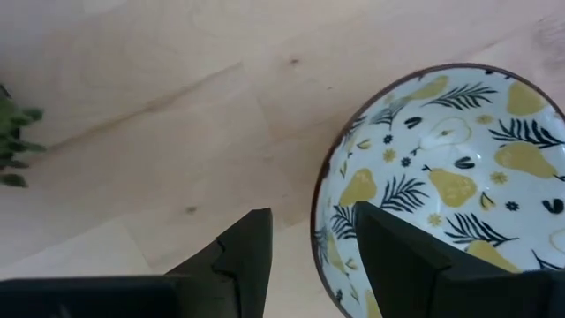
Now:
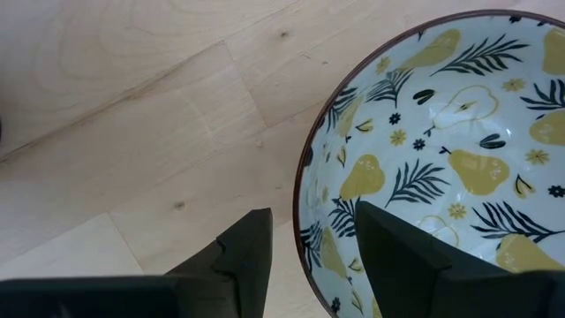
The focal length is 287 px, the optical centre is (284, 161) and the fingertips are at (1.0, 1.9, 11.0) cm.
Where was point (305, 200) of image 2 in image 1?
[320, 208]
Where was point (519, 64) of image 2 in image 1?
[489, 105]
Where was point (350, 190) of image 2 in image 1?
[347, 198]
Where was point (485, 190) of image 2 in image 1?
[457, 203]
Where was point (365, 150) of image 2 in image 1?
[362, 165]
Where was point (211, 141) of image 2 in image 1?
[224, 153]
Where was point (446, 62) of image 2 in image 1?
[434, 97]
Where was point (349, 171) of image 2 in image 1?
[347, 182]
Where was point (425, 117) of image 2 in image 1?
[412, 140]
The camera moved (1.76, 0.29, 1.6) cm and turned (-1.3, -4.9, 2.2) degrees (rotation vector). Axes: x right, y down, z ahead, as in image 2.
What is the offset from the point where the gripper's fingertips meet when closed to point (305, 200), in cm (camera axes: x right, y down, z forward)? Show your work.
Match in image 1: (320, 208)
Lens distortion: small
Without the rotation = (320, 208) rotated by (1.3, 4.9, -2.2) degrees = (347, 200)
Shift in x = 347 - 305 = 42 px
Pixels from centre = 347 - 284 = 63 px
Depth = (focal length * move right - pixels from centre * move ahead) / shift = (287 * 1.76 - 63 * 1.6) / 42 = (505.12 - 100.8) / 42 = 404.32 / 42 = 9.6 cm
Right of the camera = (x - centre x) * depth / focal length = (305 - 284) * 9.6 / 287 = 0.7 cm
Down from the camera = (y - centre y) * depth / focal length = (200 - 161) * 9.6 / 287 = 1.3 cm
Offset = (right, down, depth) - fingertips = (0.7, 1.3, 9.6) - (1.0, 1.9, 11.0) = (-0.3, -0.6, -1.4) cm
Is that point where the fingertips would close? maybe
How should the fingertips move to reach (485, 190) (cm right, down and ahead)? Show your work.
Match in image 1: (457, 203)
Lens distortion: small, but the shift is too small to rely on once the turn is undone
Estimated depth ~ 13.8 cm
Right of the camera = (x - centre x) * depth / focal length = (485 - 284) * 13.8 / 287 = 9.7 cm
Down from the camera = (y - centre y) * depth / focal length = (190 - 161) * 13.8 / 287 = 1.4 cm
Offset = (right, down, depth) - fingertips = (9.7, 1.4, 13.8) - (1.0, 1.9, 11.0) = (8.7, -0.5, 2.8) cm
Is that point where the fingertips would close? no
